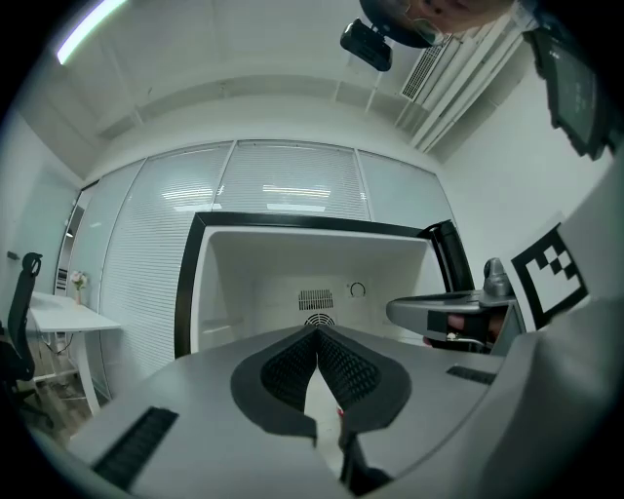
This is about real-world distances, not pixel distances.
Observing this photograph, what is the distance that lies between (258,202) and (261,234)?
0.834 m

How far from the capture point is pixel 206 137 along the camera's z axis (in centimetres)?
101.2

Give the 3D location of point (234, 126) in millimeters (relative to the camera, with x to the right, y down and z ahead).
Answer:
(-791, -1245, 1098)

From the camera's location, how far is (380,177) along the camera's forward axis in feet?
3.726

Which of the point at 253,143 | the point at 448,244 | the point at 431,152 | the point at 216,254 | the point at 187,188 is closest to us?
the point at 216,254

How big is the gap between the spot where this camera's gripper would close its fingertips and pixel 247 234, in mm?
131

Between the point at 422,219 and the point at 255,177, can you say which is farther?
the point at 422,219

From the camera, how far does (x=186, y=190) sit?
835 millimetres

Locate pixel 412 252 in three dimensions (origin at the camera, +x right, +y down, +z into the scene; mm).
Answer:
(194, 5, 255)

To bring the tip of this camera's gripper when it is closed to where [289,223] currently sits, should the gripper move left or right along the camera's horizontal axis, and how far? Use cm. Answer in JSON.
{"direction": "left", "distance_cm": 3.9}

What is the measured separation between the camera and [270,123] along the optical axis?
1.162 meters

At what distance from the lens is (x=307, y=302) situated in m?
0.347

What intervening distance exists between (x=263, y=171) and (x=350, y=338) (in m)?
1.172

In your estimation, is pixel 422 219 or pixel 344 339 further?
pixel 422 219

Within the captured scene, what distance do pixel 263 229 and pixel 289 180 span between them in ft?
3.097

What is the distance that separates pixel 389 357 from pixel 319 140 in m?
1.520

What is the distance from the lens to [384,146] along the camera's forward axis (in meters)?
1.291

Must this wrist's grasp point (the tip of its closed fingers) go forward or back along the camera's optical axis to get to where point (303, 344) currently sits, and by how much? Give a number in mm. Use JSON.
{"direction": "back", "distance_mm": 22}

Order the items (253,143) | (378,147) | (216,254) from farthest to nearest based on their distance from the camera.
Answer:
1. (378,147)
2. (253,143)
3. (216,254)

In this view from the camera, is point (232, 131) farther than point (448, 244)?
Yes

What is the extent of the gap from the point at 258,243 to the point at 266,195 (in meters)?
0.849

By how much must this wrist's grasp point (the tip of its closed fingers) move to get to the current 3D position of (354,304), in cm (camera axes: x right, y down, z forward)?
(10.0, 9.1, 25.8)

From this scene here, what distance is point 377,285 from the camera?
376 mm

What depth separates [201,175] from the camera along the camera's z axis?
89.0cm

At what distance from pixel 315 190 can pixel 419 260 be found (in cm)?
88.1

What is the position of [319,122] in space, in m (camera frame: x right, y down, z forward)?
(0.060, -1.356, 1.259)

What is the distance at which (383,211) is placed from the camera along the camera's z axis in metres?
1.024
